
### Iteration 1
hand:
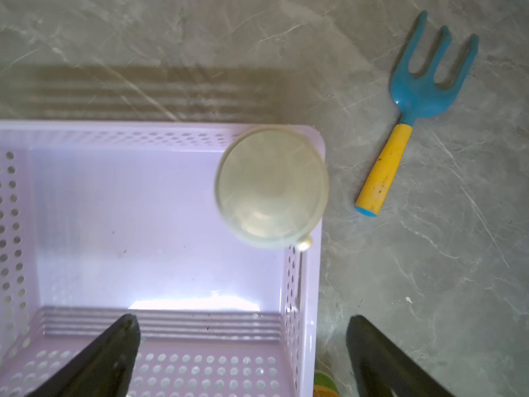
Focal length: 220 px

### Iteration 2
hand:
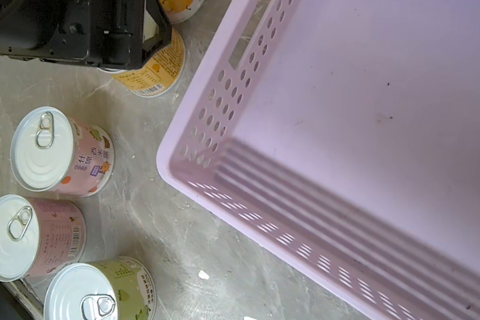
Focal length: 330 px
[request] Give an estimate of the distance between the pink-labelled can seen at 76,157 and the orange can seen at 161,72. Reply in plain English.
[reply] Roughly 10.7 cm.

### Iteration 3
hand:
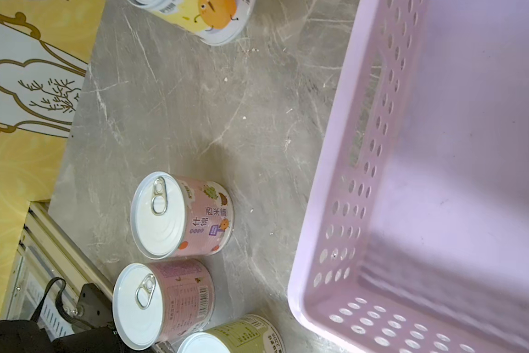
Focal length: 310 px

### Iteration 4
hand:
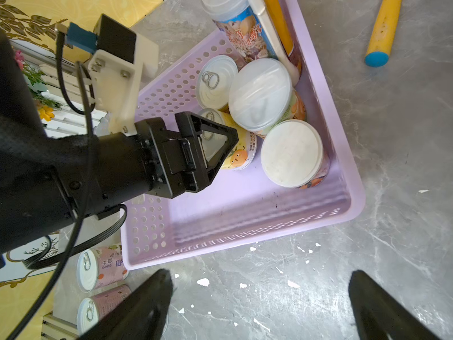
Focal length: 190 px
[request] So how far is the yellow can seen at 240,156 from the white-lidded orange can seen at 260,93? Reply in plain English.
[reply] It's about 8.7 cm.
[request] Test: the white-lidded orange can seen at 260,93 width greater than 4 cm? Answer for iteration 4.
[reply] yes
